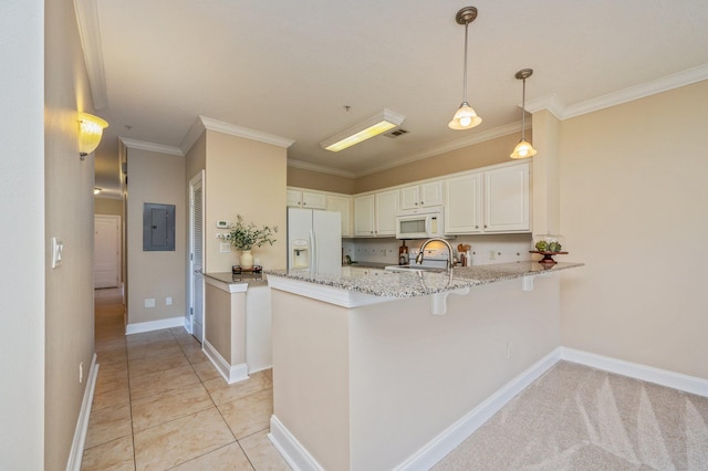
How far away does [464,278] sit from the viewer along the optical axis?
60.7 inches

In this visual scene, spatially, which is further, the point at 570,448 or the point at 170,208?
the point at 170,208

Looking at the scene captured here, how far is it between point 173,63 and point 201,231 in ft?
5.89

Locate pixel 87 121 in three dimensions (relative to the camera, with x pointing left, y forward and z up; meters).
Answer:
(1.74, 1.91, 0.75)

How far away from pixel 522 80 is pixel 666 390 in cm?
292

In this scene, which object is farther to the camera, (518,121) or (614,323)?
(518,121)

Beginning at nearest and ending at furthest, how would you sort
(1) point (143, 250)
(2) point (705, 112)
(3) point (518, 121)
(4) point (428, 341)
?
(4) point (428, 341)
(2) point (705, 112)
(3) point (518, 121)
(1) point (143, 250)

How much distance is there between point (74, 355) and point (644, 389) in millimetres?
4254

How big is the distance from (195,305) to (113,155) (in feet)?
9.54

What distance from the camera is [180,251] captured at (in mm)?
4414

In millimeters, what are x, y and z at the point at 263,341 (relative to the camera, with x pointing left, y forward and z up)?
(925, 2994, -1083)

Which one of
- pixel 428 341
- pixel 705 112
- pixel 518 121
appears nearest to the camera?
pixel 428 341

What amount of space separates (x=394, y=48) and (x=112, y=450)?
3.29 metres

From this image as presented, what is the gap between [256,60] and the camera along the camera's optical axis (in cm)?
229

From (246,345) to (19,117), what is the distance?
2463 mm

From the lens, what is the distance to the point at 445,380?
70.0 inches

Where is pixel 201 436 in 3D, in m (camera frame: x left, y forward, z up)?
(1.02, 1.96, -1.35)

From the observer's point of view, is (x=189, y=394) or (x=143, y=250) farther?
(x=143, y=250)

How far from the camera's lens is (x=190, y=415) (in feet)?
7.19

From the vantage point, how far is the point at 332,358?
142cm

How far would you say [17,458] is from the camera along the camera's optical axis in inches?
34.1

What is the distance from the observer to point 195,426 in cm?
206

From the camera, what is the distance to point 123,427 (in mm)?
2045
